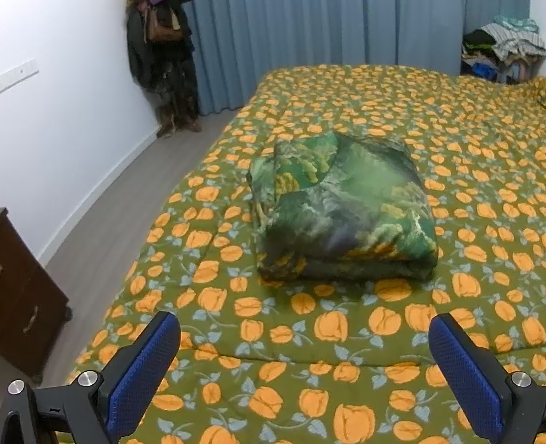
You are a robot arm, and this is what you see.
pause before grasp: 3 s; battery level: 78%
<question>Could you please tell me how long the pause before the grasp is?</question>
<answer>The pause before the grasp is 3 s.</answer>
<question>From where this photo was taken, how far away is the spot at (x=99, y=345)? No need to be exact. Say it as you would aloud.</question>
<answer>Fourteen inches</answer>
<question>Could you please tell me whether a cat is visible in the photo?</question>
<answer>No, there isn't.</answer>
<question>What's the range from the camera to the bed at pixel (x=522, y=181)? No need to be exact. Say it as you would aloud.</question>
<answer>Twenty-one inches</answer>
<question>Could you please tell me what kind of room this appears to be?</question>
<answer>It appears to be a bedroom.</answer>
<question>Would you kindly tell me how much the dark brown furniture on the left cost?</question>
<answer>I'm sorry, but I can't tell its price from the photo.</answer>
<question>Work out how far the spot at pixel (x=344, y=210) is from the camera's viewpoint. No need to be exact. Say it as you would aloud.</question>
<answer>Fourteen inches</answer>
